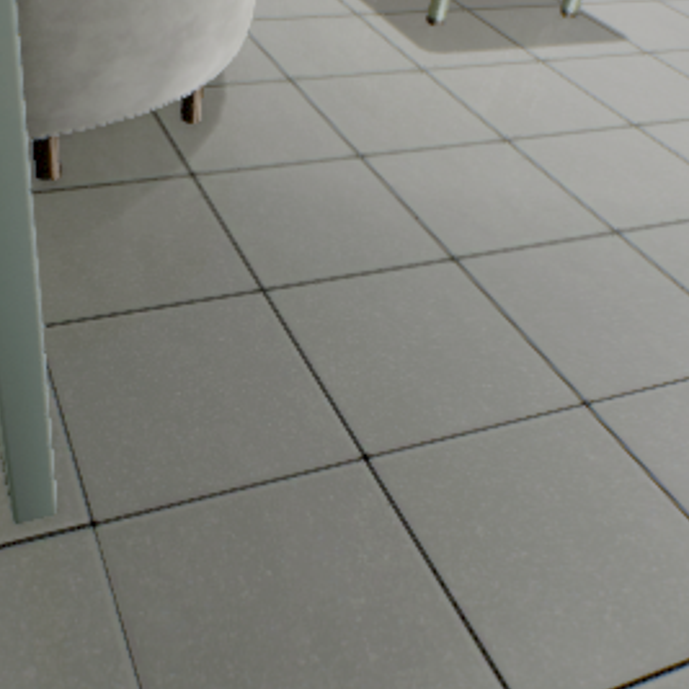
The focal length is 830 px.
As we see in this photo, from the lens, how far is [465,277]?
200 cm

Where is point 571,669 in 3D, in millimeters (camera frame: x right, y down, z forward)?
(326, 479, 1286)

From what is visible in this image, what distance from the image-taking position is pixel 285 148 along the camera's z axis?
232cm

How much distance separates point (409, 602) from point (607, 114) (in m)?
2.05

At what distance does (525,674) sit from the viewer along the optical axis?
1263 millimetres

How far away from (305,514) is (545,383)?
2.08 feet

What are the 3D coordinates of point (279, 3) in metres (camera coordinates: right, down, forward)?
(-0.26, -1.32, 3.17)

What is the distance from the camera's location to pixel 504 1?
11.7ft

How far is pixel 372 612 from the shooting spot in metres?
1.29

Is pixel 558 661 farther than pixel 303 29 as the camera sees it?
No

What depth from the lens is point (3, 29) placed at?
2.54 ft

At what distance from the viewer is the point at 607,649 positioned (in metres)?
1.33

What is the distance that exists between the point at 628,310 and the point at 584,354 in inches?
9.0

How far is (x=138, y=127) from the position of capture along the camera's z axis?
7.47ft

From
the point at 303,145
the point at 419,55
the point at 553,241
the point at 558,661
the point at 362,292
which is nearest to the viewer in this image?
the point at 558,661

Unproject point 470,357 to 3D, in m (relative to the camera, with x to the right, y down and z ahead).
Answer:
(0.25, 0.03, 1.78)

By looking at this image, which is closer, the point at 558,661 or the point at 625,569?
the point at 558,661

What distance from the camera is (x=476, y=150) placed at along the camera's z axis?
8.18 ft

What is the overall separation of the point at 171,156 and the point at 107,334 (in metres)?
0.75

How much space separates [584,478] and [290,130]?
1.34m

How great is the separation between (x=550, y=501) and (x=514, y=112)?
160cm

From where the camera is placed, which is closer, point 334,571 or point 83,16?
point 334,571

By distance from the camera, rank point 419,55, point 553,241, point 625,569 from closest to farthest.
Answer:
point 625,569, point 553,241, point 419,55
